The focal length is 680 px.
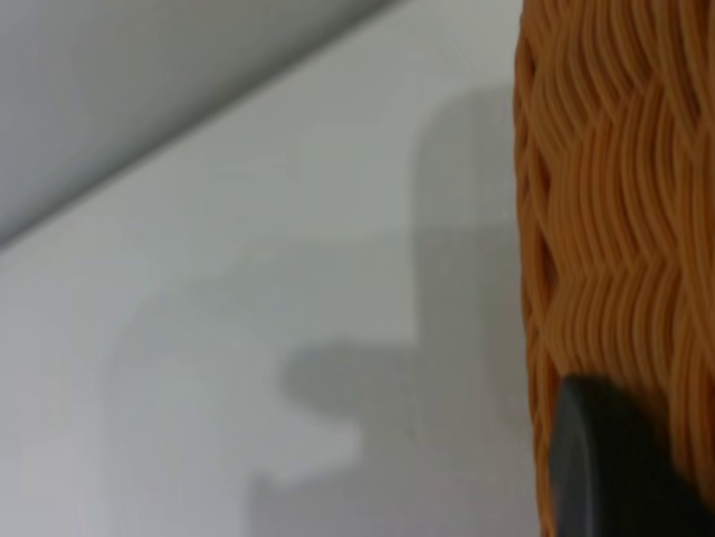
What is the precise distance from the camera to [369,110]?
34.4cm

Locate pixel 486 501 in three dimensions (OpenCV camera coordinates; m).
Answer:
(0.052, 0.097, 0.298)

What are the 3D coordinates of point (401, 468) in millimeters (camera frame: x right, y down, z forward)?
(16, 84, 302)

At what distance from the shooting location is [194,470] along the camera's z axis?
30.6cm

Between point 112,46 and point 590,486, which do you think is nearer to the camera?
point 590,486

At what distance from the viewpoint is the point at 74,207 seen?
339mm

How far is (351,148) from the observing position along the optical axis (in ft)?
1.111

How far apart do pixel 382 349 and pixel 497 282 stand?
0.062 m

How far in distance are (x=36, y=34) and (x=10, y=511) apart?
0.698 ft

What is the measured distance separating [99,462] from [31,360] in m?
0.058

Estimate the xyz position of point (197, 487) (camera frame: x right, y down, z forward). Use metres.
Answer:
(-0.074, 0.093, 0.305)

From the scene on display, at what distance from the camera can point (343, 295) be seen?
1.052ft

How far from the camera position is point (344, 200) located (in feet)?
1.089

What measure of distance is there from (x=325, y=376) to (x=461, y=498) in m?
0.080

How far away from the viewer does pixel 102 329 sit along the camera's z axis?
323 millimetres

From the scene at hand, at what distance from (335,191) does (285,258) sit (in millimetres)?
41

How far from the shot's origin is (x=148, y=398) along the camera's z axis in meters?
0.314

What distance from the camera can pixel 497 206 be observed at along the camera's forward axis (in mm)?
327

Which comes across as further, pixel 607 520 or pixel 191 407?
pixel 191 407

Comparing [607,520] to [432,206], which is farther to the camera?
[432,206]

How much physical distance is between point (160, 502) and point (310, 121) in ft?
0.632
